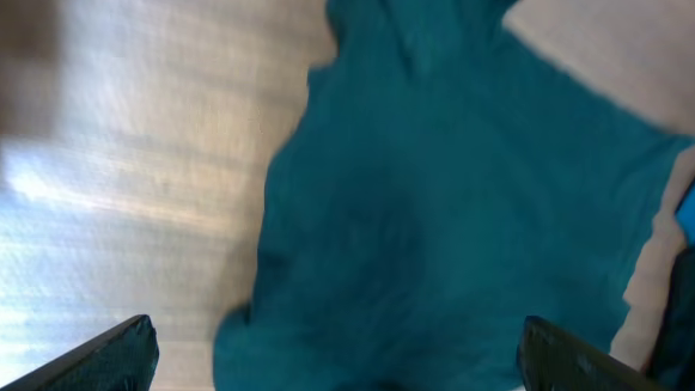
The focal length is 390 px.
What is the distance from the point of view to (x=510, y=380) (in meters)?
0.452

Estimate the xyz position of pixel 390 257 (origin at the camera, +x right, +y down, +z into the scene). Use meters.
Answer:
(0.038, 0.055, 0.347)

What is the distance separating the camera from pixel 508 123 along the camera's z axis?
0.377 meters

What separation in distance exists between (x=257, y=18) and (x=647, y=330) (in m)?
0.667

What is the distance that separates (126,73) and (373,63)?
174 millimetres

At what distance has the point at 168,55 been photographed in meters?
0.244

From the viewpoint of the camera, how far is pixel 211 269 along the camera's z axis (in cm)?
28.1

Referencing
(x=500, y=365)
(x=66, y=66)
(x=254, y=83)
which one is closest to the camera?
(x=66, y=66)

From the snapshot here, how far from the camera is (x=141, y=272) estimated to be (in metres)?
0.261

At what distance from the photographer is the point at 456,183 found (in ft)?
1.189

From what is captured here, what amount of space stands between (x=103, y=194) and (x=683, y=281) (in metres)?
0.731

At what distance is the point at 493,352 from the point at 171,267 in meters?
0.351

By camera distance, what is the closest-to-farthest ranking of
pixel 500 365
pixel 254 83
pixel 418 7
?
pixel 254 83, pixel 418 7, pixel 500 365

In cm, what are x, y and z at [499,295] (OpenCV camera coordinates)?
(16.3, 10.8, 41.8)

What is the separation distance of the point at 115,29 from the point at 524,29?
0.337 metres

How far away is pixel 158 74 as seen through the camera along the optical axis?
24.3cm

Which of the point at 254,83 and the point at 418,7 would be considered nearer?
the point at 254,83

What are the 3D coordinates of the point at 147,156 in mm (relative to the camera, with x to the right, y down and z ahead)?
(-130, -26, 249)

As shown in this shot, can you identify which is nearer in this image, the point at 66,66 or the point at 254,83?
the point at 66,66

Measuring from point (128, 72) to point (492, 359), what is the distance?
0.440 meters

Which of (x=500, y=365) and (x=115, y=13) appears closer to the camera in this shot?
(x=115, y=13)

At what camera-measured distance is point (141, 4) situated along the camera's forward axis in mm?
232

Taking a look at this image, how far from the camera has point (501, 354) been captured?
0.437 meters
